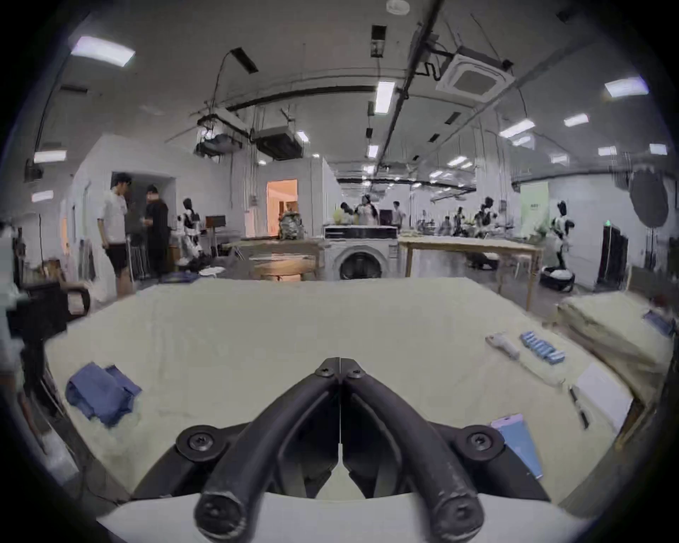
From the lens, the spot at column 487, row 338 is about 18.7 inches away.
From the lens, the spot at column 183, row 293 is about 34.0 inches away.
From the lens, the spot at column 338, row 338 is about 22.2 inches away.
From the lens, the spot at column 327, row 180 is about 269.9 inches away.
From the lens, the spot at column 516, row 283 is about 105.3 inches away.
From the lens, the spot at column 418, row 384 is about 14.3 inches away.
